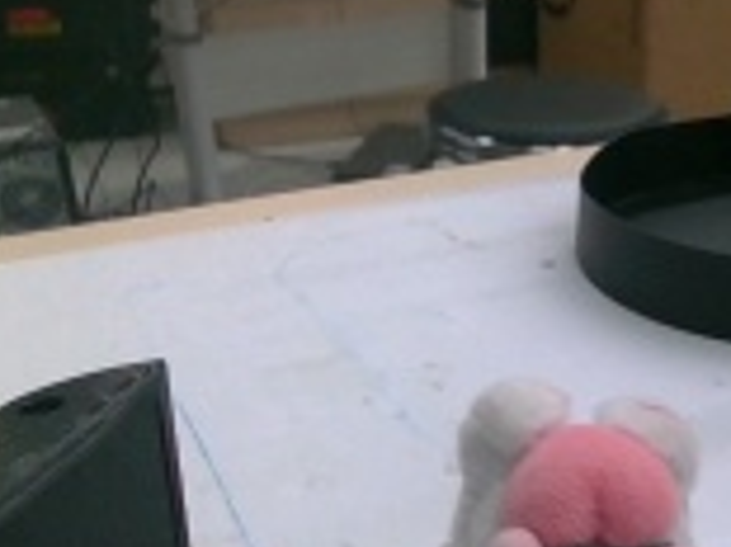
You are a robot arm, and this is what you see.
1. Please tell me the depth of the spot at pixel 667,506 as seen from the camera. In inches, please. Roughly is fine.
6 inches
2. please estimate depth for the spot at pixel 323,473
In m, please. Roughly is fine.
0.27 meters
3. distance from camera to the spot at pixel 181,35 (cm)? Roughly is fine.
180 centimeters
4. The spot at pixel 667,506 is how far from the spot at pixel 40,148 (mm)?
1600 millimeters
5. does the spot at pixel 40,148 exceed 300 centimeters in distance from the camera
nope
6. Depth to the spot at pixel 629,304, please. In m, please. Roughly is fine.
0.34 meters
